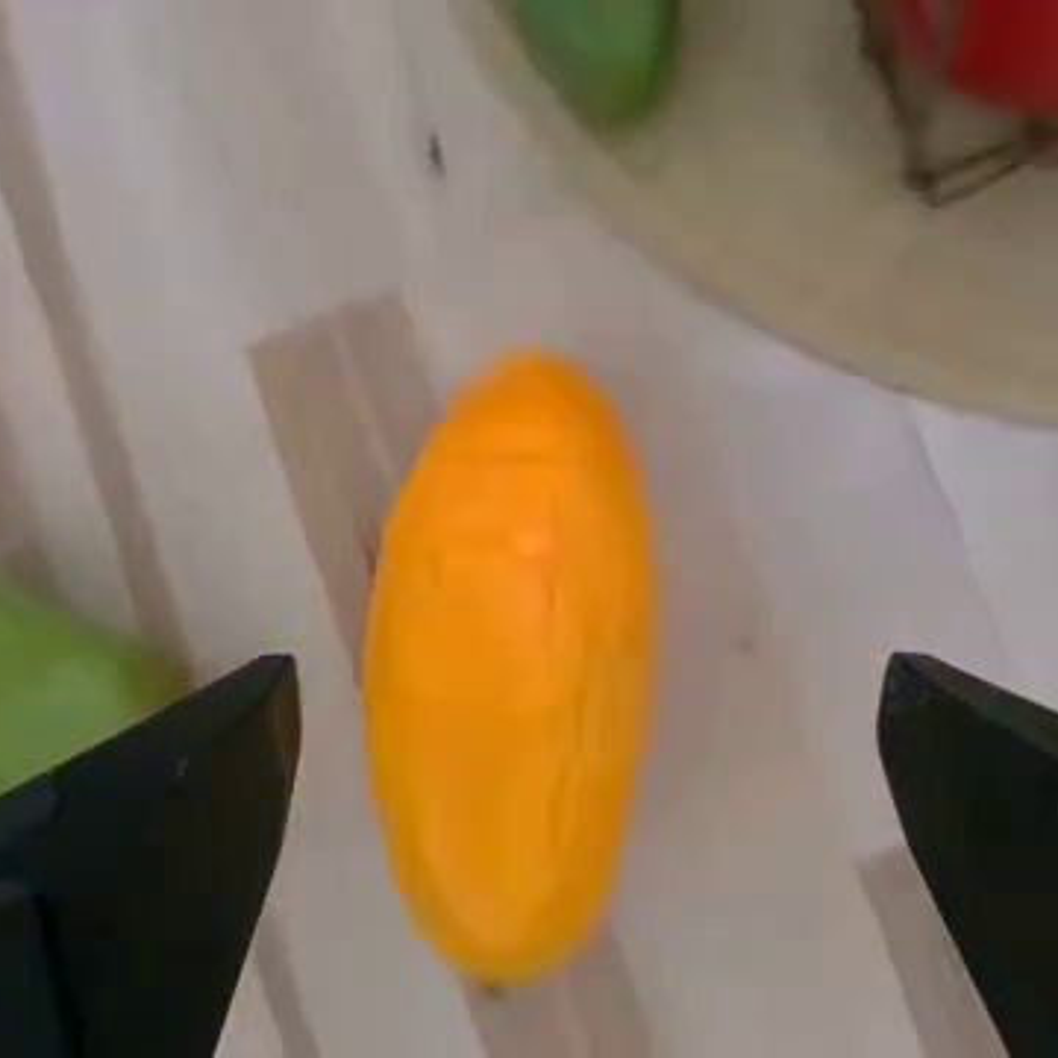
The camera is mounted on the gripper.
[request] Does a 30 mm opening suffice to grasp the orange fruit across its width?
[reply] No.
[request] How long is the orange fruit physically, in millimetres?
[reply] 115
